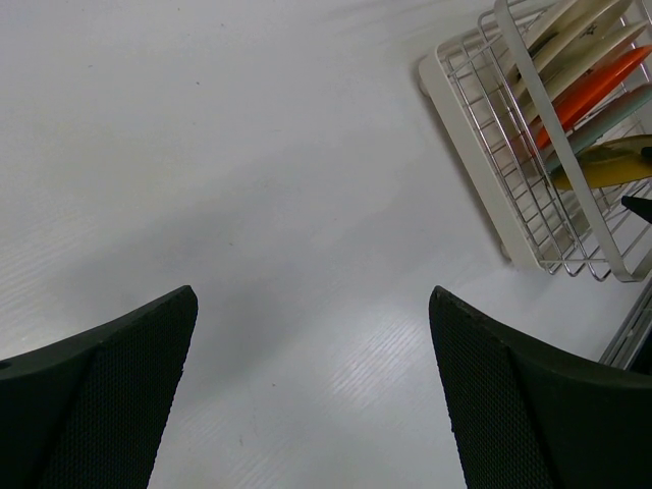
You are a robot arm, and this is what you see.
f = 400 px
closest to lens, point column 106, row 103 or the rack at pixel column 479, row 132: Point column 106, row 103.
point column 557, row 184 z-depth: 476 mm.
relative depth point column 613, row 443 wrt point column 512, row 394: -25 mm.
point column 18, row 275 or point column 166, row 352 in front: Point column 166, row 352.
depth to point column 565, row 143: 364 mm.
